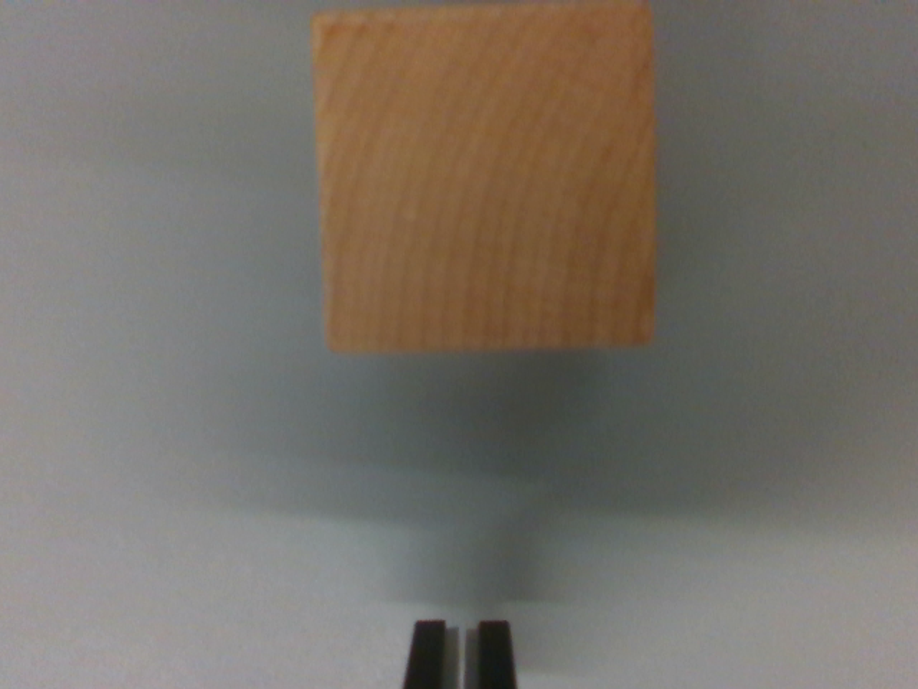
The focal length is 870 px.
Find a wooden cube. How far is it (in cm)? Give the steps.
Pixel: (486, 175)
Edges: (319, 181), (655, 171)
Apparent span = √((655 - 319)² + (181 - 171)²) = 336 px
Real span ≈ 4.3 cm
Distance from the camera = focal length × real span / apparent span = 870 × 4.3 / 336 = 11.1 cm
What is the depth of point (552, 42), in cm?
11.2
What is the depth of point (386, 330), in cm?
11.6
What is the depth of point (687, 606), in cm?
16.0
